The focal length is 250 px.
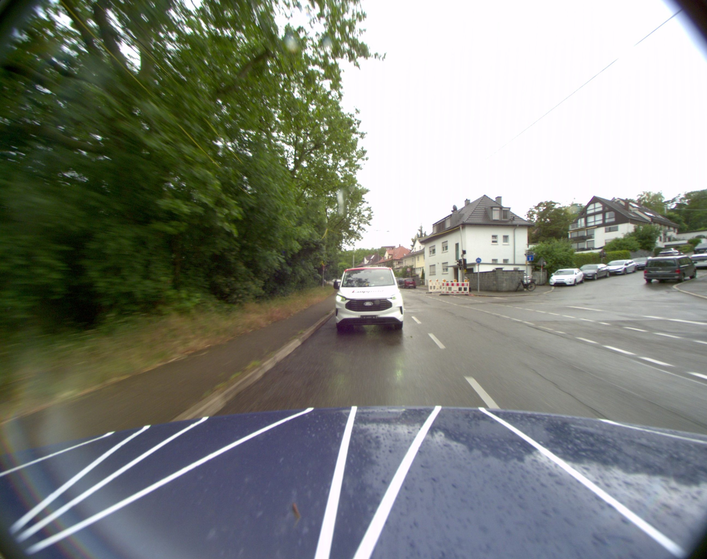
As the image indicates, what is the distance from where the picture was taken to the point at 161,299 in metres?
5.80

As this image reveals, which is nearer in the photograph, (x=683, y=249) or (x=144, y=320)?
(x=144, y=320)

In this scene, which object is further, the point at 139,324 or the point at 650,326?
the point at 650,326

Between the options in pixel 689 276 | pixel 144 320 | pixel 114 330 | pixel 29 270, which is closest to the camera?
pixel 29 270

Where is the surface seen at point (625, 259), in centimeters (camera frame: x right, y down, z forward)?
(3618, -303, 3317)

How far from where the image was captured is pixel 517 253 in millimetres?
29937

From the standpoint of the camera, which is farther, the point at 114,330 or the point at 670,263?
the point at 670,263

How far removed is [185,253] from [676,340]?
12776mm

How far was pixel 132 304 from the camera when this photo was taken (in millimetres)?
5363

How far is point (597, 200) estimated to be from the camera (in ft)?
173

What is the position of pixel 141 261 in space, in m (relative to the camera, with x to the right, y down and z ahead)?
(-4.91, -0.47, 5.72)

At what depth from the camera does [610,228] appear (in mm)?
53824

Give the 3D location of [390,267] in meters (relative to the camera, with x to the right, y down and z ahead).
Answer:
(9.97, -4.19, 69.94)

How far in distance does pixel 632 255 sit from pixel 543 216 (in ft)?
141

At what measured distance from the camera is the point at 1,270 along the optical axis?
385 cm

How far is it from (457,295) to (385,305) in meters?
16.0

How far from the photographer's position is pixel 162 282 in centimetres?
616

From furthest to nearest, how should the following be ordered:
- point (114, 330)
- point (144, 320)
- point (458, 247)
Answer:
1. point (458, 247)
2. point (144, 320)
3. point (114, 330)

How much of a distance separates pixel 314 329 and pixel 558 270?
28.3 meters

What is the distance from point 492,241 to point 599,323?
24.1 meters

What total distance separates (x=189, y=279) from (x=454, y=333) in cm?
758

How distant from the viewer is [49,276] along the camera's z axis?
406 cm

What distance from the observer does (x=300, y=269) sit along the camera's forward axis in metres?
12.2
